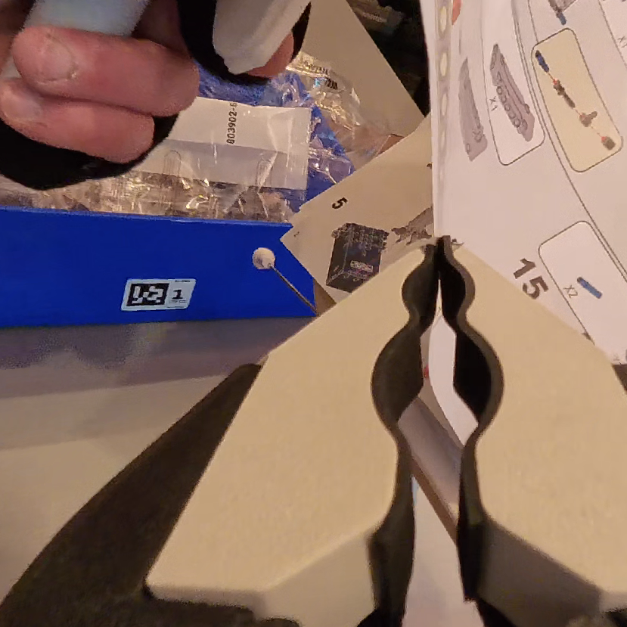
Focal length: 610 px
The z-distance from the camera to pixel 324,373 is 0.094 metres.
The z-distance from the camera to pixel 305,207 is 0.299 metres.
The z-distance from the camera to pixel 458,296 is 0.119 metres.
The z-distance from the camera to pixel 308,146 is 0.452 metres.
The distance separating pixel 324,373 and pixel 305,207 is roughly 0.213 metres.
